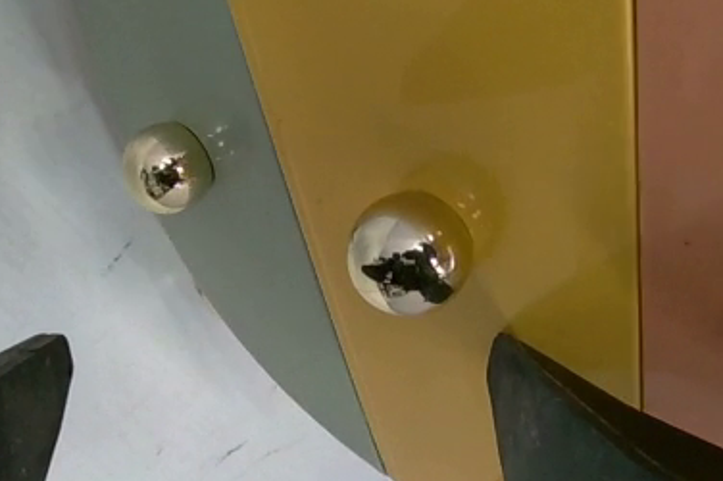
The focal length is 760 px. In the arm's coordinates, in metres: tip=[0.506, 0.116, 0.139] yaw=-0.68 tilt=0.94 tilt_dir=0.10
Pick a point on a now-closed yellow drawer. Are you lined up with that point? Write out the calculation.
Now-closed yellow drawer: pixel (423, 49)
Where the gripper would land if it went straight down: (22, 244)
Error right in the picture ≈ 0.007 m
Error up in the picture ≈ 0.057 m
Picture right, in the arm's axes = (cos(yaw), sin(yaw)) = (cos(-0.68), sin(-0.68)) = (0.778, -0.629)
Picture up, in the arm's axes = (-sin(yaw), cos(yaw)) = (0.629, 0.778)
Move = error right * picture right + error up * picture up = 0.007 * (0.778, -0.629) + 0.057 * (0.629, 0.778) = (0.041, 0.040) m
Target = tip + move = (0.506, 0.116) + (0.041, 0.040) = (0.547, 0.156) m
Distance to move = sqrt(0.041^2 + 0.040^2) = 0.057 m
Lined up (within 0.02 m)? 0.057 >= 0.02, so no
